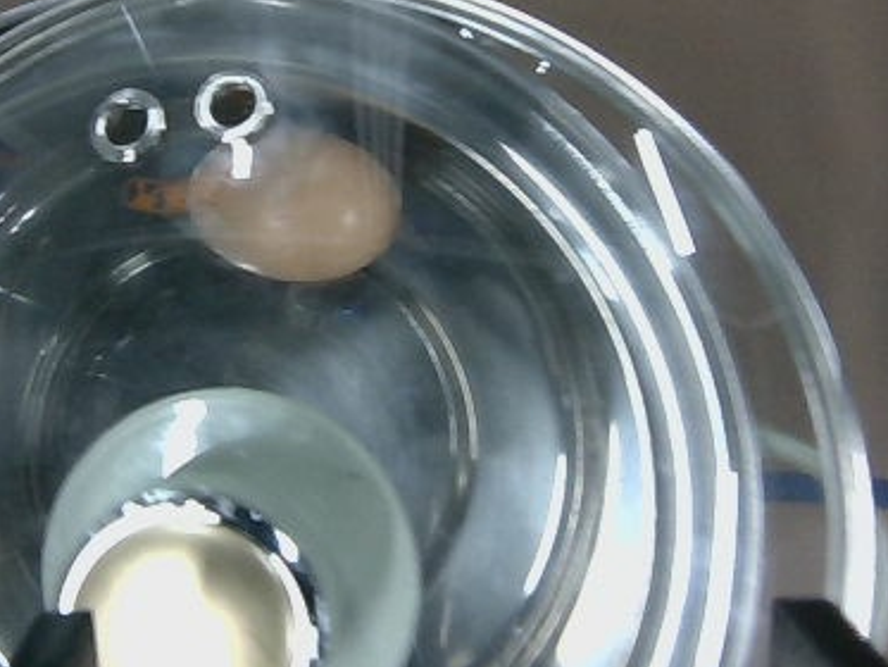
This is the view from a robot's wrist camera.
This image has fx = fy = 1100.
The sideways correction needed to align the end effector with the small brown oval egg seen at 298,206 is 2.4 centimeters left.
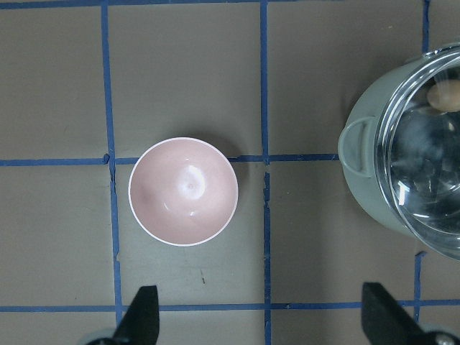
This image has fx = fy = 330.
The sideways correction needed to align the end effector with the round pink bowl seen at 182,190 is 8.9 centimeters left.
